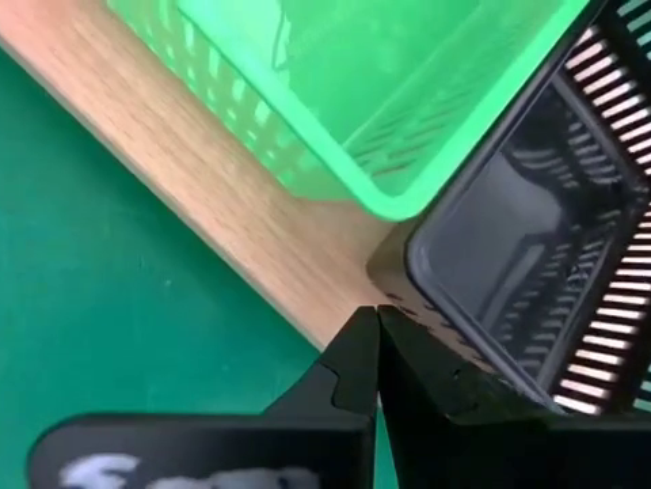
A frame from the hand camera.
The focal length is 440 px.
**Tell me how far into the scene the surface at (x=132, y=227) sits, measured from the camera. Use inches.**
6.1 in

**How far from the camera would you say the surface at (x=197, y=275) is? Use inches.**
6.4 in

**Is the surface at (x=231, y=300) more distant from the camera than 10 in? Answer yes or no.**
no

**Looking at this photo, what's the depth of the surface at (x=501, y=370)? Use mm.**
116 mm

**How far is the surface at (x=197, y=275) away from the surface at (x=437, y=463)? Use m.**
0.120 m

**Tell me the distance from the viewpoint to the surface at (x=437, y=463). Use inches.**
2.5 in

